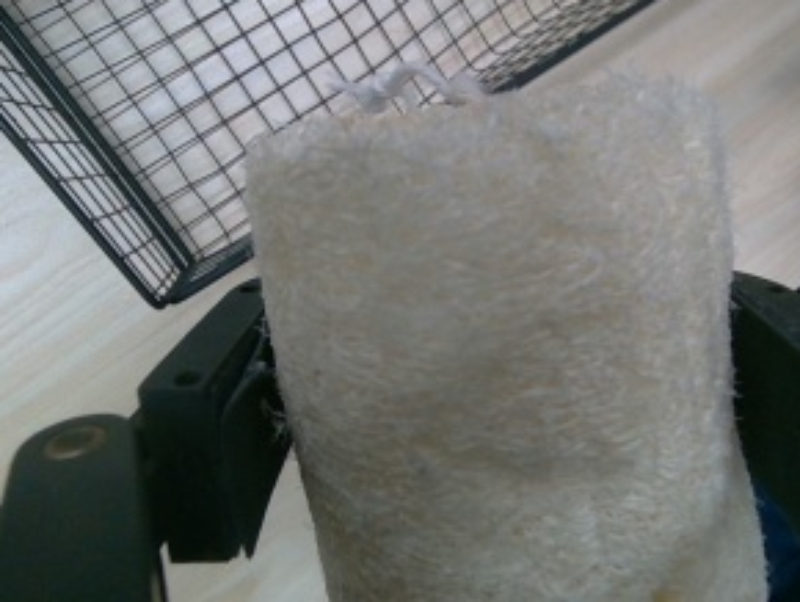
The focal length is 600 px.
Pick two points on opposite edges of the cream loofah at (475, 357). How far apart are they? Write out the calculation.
Physical span ≈ 5.6 cm
Edges: (283, 377), (725, 333)
Apparent span = sqrt((725 - 283)^2 + (377 - 333)^2) = 444 px
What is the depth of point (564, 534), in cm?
7.0
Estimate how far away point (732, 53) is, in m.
0.317
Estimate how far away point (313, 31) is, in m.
0.251
